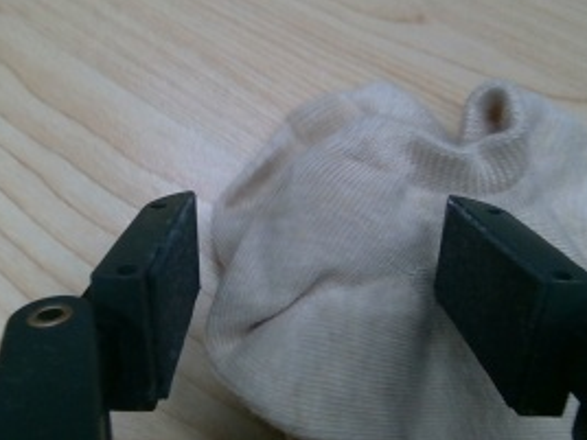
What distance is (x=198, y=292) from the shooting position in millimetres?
102

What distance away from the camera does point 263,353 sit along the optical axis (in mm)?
80

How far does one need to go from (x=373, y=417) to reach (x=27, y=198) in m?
0.106

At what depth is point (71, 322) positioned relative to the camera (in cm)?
6.1

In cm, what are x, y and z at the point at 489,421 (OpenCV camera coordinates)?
(3.4, 3.5, 8.4)

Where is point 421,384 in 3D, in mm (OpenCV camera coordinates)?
(22, 28, 83)

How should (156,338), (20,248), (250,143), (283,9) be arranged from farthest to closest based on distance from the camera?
(283,9) → (250,143) → (20,248) → (156,338)

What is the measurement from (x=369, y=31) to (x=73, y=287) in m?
0.131

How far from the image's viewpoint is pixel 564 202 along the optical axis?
5.01 inches

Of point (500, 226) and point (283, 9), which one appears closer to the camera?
point (500, 226)

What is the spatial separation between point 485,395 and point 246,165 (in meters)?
0.086

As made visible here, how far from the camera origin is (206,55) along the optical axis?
0.159 meters

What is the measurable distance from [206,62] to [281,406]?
11.8 centimetres

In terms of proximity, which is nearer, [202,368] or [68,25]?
[202,368]

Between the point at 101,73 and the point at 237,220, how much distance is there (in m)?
0.081

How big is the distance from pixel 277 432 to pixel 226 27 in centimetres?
13.2

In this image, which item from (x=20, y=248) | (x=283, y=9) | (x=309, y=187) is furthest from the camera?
(x=283, y=9)

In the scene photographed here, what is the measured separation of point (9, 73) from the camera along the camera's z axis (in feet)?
0.485

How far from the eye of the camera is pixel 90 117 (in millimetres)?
143

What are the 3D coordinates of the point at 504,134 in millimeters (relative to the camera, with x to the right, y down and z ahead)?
(54, -22, 124)

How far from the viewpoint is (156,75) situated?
15.3 cm

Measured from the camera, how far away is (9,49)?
15.2 centimetres

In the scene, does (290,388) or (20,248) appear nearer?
(290,388)
